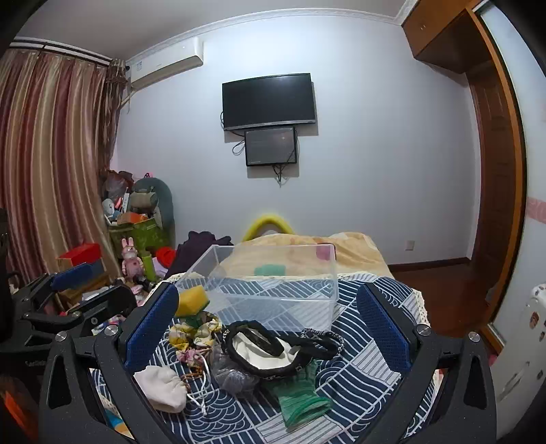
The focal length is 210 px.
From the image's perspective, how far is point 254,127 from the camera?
1519mm

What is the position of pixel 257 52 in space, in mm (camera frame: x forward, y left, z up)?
(1366, 78, 1514)

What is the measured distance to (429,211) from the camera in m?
1.47

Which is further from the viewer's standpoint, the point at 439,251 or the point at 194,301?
the point at 439,251

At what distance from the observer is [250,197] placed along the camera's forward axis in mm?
1721

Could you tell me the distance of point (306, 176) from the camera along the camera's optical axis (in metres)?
1.60

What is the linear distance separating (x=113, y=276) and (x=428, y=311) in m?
2.61

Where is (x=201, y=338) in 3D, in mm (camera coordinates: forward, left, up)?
(258, 92, -157)

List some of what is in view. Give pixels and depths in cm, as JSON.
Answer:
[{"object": "pink rabbit toy", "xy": [130, 258], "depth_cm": 101.9}]

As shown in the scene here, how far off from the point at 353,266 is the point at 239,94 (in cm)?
149.4

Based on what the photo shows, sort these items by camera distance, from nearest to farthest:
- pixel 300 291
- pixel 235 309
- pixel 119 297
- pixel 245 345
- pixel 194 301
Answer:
1. pixel 119 297
2. pixel 245 345
3. pixel 194 301
4. pixel 235 309
5. pixel 300 291

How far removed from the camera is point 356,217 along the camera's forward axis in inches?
63.71

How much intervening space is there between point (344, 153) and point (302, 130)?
371 millimetres

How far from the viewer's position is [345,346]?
0.818 ft

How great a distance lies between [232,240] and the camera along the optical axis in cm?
184.9

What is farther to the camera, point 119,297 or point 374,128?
point 374,128

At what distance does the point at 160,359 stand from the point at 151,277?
929 millimetres

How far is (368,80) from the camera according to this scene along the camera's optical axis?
1.28 meters
